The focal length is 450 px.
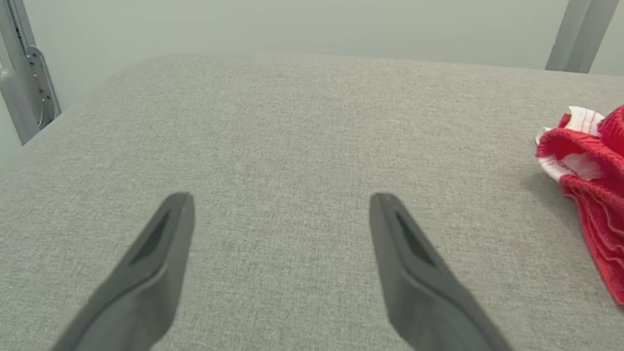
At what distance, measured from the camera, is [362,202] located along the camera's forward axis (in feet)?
0.934

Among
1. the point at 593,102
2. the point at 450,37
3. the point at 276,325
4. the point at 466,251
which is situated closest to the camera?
the point at 276,325

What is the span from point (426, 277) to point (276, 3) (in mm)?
754

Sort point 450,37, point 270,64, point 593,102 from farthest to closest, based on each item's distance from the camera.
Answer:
1. point 450,37
2. point 270,64
3. point 593,102

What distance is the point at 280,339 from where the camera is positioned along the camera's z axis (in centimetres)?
21.1

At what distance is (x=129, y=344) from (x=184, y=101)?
35.5cm

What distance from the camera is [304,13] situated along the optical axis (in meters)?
0.771

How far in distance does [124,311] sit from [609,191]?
26.7 centimetres

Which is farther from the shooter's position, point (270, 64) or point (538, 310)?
point (270, 64)

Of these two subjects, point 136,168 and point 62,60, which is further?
point 62,60

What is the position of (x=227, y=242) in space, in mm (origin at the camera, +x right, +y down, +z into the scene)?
(-50, 39, 255)

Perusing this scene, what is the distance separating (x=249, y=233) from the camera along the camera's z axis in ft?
0.857

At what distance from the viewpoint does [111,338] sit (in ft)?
0.214

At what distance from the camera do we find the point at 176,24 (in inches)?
31.42

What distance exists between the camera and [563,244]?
26.4cm

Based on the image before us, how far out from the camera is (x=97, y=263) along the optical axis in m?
0.240

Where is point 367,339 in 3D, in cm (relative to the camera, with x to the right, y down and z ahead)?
(2.7, 7.9, 21.5)

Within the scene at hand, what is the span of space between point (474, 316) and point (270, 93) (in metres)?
0.353

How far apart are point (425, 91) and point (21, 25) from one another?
78.9cm

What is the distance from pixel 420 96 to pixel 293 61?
0.490 ft

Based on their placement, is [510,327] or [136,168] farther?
[136,168]

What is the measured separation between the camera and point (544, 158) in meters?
0.289

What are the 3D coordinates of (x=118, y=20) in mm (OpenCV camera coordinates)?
(-364, -294, 800)
